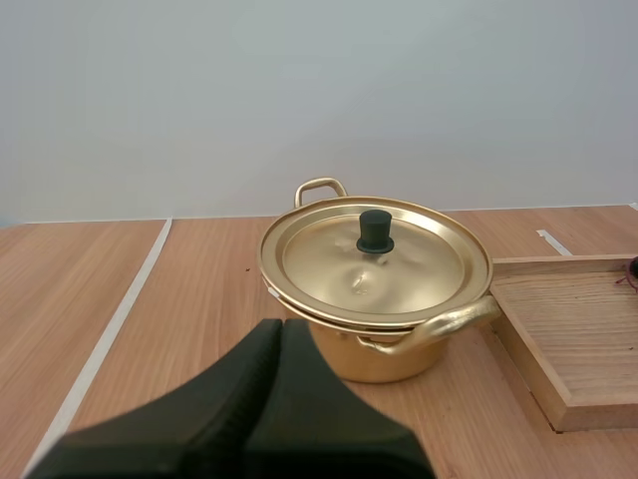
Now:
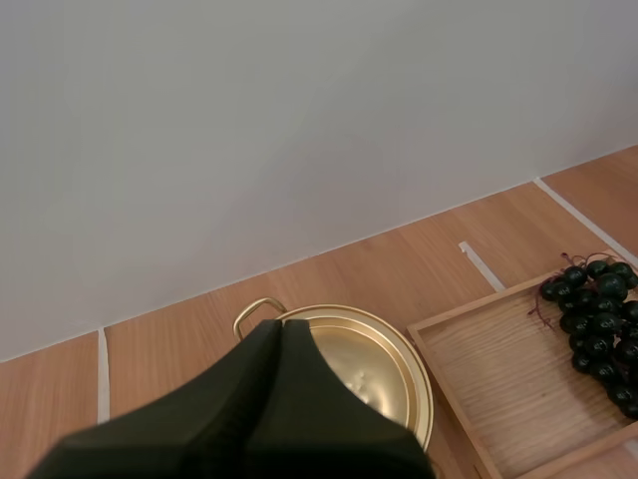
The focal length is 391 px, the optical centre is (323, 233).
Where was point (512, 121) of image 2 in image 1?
[610, 117]
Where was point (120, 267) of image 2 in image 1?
[210, 153]
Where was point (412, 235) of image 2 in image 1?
[486, 217]
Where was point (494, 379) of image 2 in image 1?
[567, 324]
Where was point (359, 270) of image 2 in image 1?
hidden
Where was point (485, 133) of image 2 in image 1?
[579, 123]
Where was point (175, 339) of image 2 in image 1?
[232, 237]
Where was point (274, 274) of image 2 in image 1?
hidden
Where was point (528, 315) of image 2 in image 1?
[616, 285]
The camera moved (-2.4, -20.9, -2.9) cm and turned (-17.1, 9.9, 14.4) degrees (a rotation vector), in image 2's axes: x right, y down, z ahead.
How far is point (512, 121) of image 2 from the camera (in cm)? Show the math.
Same point in image 1: (610, 117)
Lens distortion: small
Corrected for the turn = (610, 117) rotated by (17.1, -9.9, -14.4) degrees = (501, -73)
Shift in y = -73 - 121 = -194 px
Pixels from centre = -73 - 233 = -306 px
Depth = (focal length × move down - pixels from centre × move ahead) / shift = (391 × (-20.9) - (-306) × (-2.9)) / (-194) = (-8171.9 - 887.4) / (-194) = -9059.3 / (-194) = 46.7 cm
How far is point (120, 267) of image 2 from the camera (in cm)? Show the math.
Same point in image 1: (210, 153)
Lens distortion: small
Corrected for the turn = (210, 153) rotated by (17.1, -9.9, -14.4) degrees = (79, 56)
Shift in y = 56 - 267 = -211 px
Pixels from centre = 56 - 233 = -177 px
Depth = (focal length × move down - pixels from centre × move ahead) / shift = (391 × (-20.9) - (-177) × (-2.9)) / (-211) = (-8171.9 - 513.3) / (-211) = -8685.2 / (-211) = 41.2 cm
